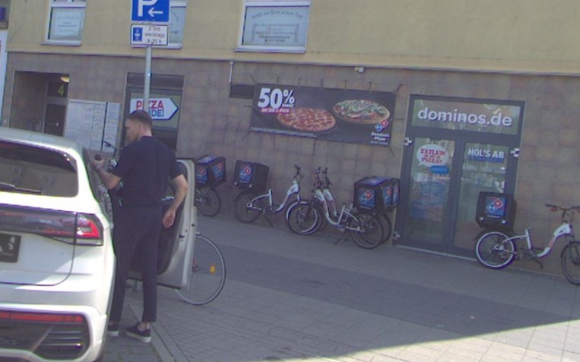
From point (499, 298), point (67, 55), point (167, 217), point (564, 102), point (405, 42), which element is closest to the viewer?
point (167, 217)

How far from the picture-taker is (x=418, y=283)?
9.65 metres

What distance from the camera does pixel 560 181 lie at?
12122 millimetres

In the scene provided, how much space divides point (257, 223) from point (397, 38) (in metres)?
4.42

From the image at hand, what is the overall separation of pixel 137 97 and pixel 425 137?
6760mm

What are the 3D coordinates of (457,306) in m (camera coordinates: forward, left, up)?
(8.48, -1.96, -1.45)

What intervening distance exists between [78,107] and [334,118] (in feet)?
22.0

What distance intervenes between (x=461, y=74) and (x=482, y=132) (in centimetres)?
108

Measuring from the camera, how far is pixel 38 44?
16.6 m

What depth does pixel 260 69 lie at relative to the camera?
14.3 meters

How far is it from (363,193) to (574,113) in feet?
12.2

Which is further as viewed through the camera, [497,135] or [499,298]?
[497,135]

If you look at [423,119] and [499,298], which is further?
[423,119]

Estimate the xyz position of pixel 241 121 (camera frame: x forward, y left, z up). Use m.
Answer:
(14.43, 1.07, 1.25)

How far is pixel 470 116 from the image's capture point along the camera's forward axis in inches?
499

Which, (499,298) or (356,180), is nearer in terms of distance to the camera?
(499,298)

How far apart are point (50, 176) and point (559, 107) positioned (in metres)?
10.5

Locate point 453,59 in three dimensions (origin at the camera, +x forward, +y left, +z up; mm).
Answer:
(12676, -2909, 2123)

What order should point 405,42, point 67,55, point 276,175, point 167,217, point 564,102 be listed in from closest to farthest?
point 167,217
point 564,102
point 405,42
point 276,175
point 67,55

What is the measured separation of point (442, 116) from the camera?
42.3ft

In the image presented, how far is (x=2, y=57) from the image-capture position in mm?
17363

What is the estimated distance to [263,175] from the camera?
1388 cm

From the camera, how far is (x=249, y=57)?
14.3m
